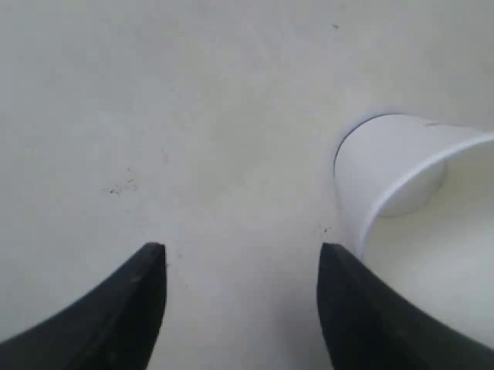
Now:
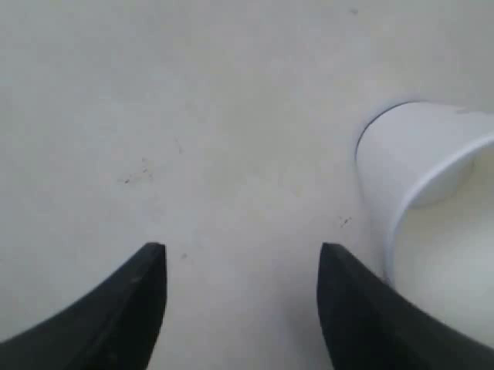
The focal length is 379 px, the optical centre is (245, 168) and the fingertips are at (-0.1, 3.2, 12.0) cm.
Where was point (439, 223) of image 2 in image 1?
[410, 233]
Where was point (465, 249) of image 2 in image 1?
[434, 259]
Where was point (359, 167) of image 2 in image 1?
[336, 176]
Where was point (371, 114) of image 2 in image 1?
[349, 126]
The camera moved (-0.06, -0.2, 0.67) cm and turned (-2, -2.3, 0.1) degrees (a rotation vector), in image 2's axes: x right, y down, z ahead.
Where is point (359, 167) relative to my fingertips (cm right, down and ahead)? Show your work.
Same point in image 1: (336, 176)
Lens distortion: small
Corrected for the turn = (336, 176) rotated by (2, 2.3, -0.1) degrees = (352, 163)
Shift in x = 352 − 359 = -7 px, too small to triangulate
Depth ≈ 17.4 cm
Right of the camera = (x − centre x) × depth ÷ focal length = (359 − 245) × 17.4 ÷ 379 = 5.2 cm
Down from the camera = (y − centre y) × depth ÷ focal length = (167 − 168) × 17.4 ÷ 379 = 0.0 cm
From the fingertips = (right, down, depth) − fingertips = (5.2, 0.0, 17.4) − (-0.1, 3.2, 12.0) = (5.3, -3.2, 5.4) cm
Would the fingertips close on that exact spot? no
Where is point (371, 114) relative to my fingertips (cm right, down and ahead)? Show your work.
Same point in image 1: (349, 126)
Lens distortion: small
Corrected for the turn = (349, 126) rotated by (2, 2.3, -0.1) degrees = (366, 112)
Shift in x = 366 − 371 = -5 px, too small to triangulate
Depth ≈ 17.5 cm
Right of the camera = (x − centre x) × depth ÷ focal length = (371 − 245) × 17.5 ÷ 379 = 5.8 cm
Down from the camera = (y − centre y) × depth ÷ focal length = (114 − 168) × 17.5 ÷ 379 = -2.5 cm
From the fingertips = (right, down, depth) − fingertips = (5.8, -2.5, 17.5) − (-0.1, 3.2, 12.0) = (5.9, -5.7, 5.5) cm
Would the fingertips close on that exact spot? no
